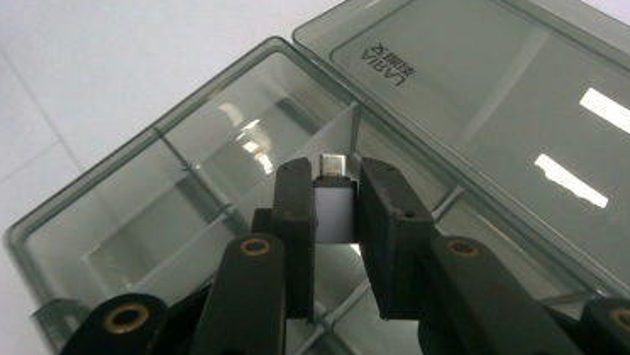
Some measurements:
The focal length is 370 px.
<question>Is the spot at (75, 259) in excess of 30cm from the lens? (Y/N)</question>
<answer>N</answer>
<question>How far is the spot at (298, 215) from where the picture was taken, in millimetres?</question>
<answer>Roughly 78mm</answer>
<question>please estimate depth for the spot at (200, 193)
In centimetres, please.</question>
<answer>Roughly 17.2cm</answer>
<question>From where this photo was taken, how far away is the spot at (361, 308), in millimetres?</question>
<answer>Roughly 149mm</answer>
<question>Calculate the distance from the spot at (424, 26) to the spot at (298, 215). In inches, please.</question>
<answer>Roughly 6.7in</answer>
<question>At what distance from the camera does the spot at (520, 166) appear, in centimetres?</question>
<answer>Roughly 17.1cm</answer>
